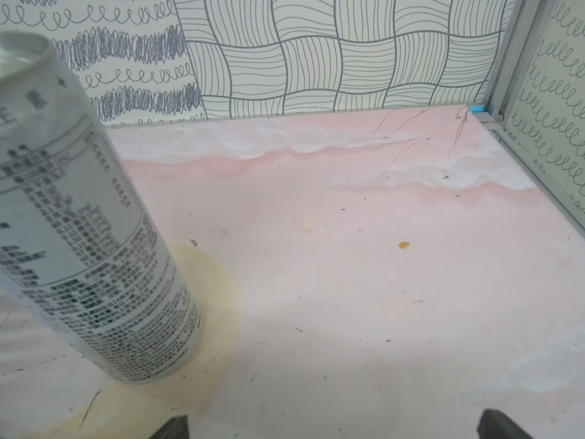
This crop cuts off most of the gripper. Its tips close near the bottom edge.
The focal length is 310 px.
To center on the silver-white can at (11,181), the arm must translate left.
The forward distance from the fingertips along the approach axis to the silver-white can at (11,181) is 2.1 cm.
